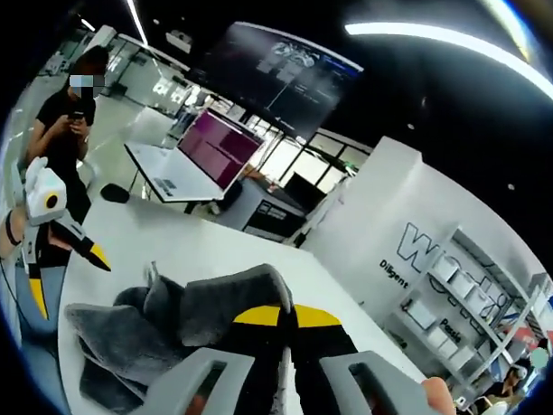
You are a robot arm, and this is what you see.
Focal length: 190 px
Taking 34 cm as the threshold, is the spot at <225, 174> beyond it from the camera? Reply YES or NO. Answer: YES
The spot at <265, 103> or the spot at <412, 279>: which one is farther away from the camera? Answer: the spot at <412, 279>
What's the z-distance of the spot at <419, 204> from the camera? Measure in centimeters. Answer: ~217.7 cm
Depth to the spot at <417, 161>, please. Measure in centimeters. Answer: ~219.6 cm
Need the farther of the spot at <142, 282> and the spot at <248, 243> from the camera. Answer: the spot at <248, 243>
